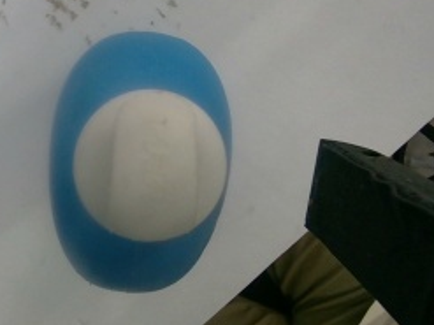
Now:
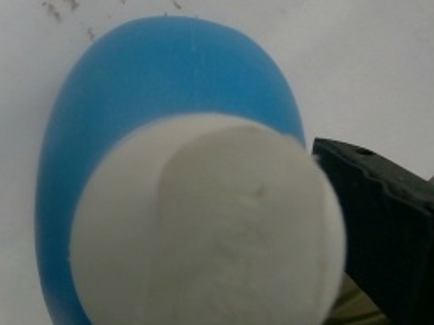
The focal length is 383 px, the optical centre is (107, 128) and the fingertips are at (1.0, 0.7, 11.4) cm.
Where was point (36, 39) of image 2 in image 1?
[41, 46]
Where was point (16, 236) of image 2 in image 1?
[33, 205]
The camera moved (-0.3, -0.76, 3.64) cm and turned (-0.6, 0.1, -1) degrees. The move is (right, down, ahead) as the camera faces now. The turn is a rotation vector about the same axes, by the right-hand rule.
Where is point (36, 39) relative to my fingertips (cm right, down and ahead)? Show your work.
Same point in image 1: (41, 46)
Lens distortion: small
Without the rotation = (41, 46) rotated by (0.6, -0.1, 1) degrees = (42, 41)
Shift in x = 42 - 36 = 6 px, too small to triangulate
Estimated depth: about 22.9 cm
Right of the camera = (x - centre x) * depth / focal length = (36 - 107) * 22.9 / 383 = -4.2 cm
Down from the camera = (y - centre y) * depth / focal length = (39 - 128) * 22.9 / 383 = -5.3 cm
Offset = (right, down, depth) - fingertips = (-4.2, -5.3, 22.9) - (1.0, 0.7, 11.4) = (-5.2, -6.0, 11.5) cm
Between the fingers? no
